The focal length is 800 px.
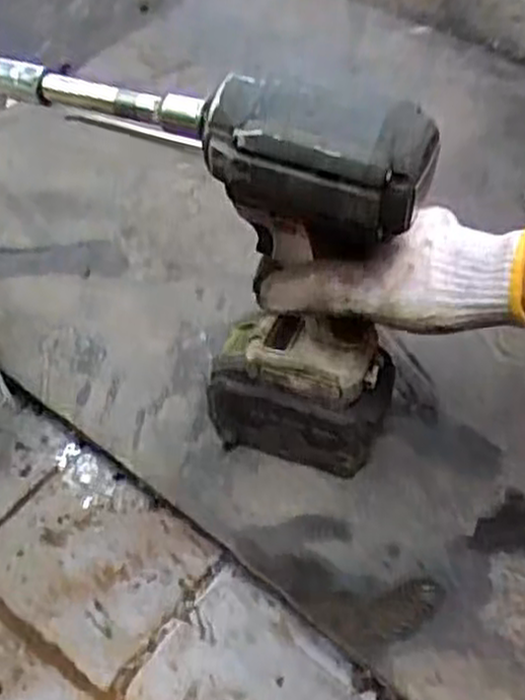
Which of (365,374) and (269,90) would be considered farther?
(365,374)

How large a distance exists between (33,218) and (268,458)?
348 mm

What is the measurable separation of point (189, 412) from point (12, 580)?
175mm

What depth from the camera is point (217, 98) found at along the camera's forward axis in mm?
407

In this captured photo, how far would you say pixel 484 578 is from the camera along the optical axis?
0.529 m

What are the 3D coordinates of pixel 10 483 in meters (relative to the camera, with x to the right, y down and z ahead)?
(-0.192, 0.103, 0.620)

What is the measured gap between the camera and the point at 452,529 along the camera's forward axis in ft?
1.822

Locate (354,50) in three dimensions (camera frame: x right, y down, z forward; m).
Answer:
(0.117, -0.379, 1.020)

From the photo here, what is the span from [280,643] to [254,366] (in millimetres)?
187

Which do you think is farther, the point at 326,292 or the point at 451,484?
the point at 451,484

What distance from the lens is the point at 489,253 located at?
44.5cm

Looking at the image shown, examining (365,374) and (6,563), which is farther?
(6,563)

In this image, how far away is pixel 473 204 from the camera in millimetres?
761

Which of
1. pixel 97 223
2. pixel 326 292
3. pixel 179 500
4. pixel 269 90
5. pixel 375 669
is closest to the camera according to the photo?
pixel 269 90

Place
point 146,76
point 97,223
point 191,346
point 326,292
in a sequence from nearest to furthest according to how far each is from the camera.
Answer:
point 326,292 < point 191,346 < point 97,223 < point 146,76

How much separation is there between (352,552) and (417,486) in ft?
0.246

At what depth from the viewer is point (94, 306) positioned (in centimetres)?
69.1

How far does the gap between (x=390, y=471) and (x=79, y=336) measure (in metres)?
0.278

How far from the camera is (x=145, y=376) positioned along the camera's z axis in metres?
0.651

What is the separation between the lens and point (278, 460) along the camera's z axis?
1.943 ft

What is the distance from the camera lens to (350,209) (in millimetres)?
393

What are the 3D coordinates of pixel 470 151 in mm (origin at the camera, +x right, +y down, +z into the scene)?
(208, -198, 792)

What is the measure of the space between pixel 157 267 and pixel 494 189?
1.095ft
